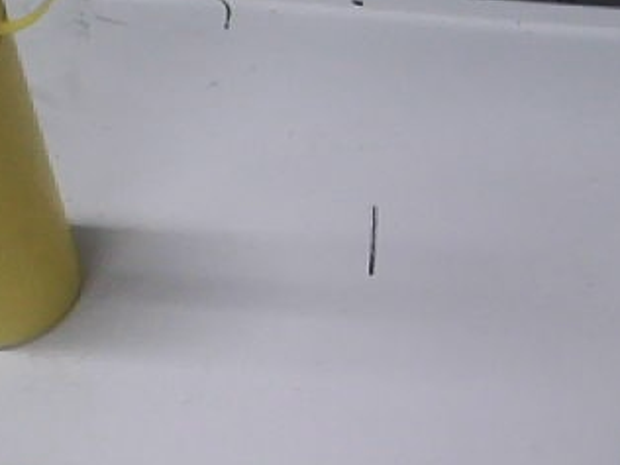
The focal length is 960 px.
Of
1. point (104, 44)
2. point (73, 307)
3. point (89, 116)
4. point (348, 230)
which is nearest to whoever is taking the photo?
point (73, 307)

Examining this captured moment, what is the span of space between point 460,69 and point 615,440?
207mm

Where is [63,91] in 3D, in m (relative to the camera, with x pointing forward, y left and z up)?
(0.473, 0.119, 0.068)

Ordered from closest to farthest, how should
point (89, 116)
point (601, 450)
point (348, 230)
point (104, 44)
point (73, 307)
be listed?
point (601, 450)
point (73, 307)
point (348, 230)
point (89, 116)
point (104, 44)

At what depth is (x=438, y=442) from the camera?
0.370m

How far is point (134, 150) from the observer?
1.487 ft

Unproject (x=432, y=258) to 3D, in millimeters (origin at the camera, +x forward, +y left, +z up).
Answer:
(423, -54, -11)

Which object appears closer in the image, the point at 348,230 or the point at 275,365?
the point at 275,365

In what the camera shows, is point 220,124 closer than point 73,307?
No

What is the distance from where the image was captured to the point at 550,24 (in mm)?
513

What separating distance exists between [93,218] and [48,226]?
7.1cm

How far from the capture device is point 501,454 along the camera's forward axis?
36.8 cm

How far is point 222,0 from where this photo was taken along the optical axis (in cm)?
51.4

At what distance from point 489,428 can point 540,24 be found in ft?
0.779

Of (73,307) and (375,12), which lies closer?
(73,307)

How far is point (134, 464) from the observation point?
1.185ft

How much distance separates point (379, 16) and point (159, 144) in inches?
5.57

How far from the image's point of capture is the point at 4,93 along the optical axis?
0.298 m

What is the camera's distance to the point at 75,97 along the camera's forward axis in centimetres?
47.1

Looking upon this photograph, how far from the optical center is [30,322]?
0.380 meters

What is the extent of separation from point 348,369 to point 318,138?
125 millimetres

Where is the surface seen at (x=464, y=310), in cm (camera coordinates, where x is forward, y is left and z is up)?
(40.7, -6.5, -3.3)

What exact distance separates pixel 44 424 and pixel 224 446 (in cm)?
6.9
